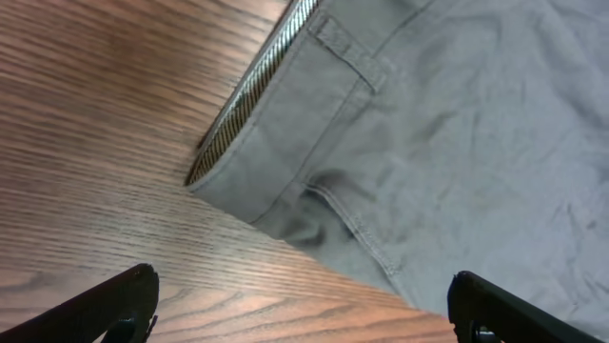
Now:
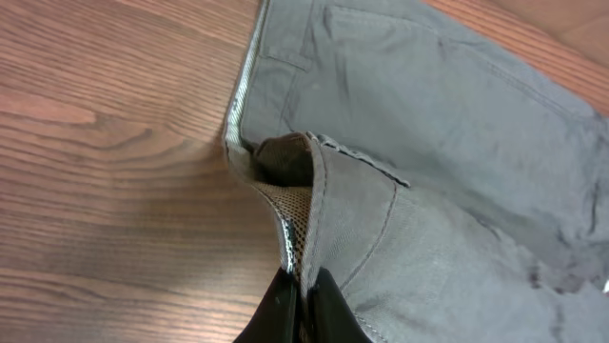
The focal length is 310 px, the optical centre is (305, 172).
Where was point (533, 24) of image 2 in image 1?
out of view
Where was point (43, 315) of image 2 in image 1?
[122, 13]
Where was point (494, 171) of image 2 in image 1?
out of view
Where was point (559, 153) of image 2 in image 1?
out of view
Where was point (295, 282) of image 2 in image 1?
on the gripper
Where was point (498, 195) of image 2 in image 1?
out of view
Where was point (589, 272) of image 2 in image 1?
out of view
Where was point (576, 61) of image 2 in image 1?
out of view
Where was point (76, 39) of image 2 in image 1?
out of view
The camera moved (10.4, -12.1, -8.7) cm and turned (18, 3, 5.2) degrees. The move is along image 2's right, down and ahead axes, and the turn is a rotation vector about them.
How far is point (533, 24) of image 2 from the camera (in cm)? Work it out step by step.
Match in image 1: out of view, so can't triangulate
Depth ≈ 38.7 cm
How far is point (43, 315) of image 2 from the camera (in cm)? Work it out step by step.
Match in image 1: (122, 13)
Lens distortion: small
With the camera's turn undone = (122, 13) rotated by (-18, -3, -5.2) degrees = (109, 135)
Shift in y = 135 - 315 = -180 px
Pixels from centre = 135 - 172 = -37 px
Depth = (focal length · move down - pixels from centre · move ahead) / shift = (310 · (-12.1) - (-37) · (-8.7)) / (-180) = (-3751 - 321.9) / (-180) = -4072.9 / (-180) = 22.6 cm
